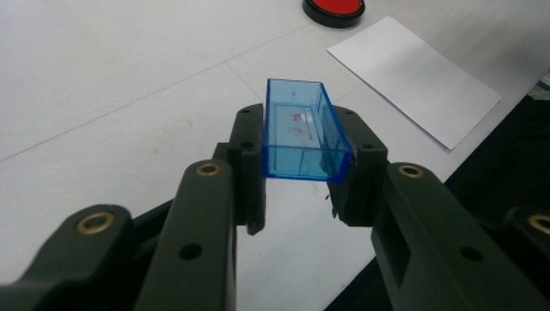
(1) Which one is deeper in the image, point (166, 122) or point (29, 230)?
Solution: Point (166, 122).
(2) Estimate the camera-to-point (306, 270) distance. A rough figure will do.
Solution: 17 centimetres.
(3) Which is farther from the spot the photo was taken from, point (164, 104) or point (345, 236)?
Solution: Point (164, 104).
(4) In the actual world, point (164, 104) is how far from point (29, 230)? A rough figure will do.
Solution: 12 centimetres.
